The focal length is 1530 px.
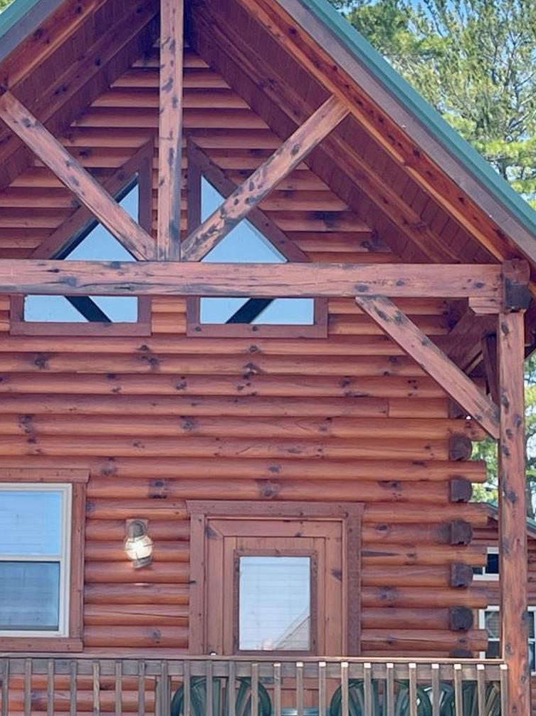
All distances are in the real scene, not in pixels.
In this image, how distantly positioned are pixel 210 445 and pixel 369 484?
136 centimetres

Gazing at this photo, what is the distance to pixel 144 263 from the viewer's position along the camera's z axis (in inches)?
403

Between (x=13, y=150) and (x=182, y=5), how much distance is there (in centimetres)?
213

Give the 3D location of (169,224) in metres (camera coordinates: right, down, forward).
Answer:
(-0.66, -0.90, 10.32)

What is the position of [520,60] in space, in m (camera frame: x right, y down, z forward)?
(5.95, -7.00, 36.79)

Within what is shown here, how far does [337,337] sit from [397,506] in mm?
1502

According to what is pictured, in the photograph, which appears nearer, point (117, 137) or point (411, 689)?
point (411, 689)

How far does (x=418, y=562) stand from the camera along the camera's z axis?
12.6 m

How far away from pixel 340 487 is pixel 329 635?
121cm

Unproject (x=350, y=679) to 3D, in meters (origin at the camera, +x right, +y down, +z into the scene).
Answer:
(0.60, 2.31, 10.96)

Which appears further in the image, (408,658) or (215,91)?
(215,91)

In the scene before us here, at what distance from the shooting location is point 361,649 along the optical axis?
40.7 ft

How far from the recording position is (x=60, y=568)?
12.4 metres

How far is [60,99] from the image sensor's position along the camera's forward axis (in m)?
12.5

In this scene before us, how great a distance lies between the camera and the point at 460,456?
12722mm

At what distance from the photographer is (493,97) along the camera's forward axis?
36.0 m

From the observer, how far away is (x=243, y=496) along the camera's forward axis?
1259 cm

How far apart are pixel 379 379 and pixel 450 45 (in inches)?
1000

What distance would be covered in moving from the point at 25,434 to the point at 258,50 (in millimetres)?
3628

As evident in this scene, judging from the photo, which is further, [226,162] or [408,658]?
[226,162]

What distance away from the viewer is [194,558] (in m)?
12.4
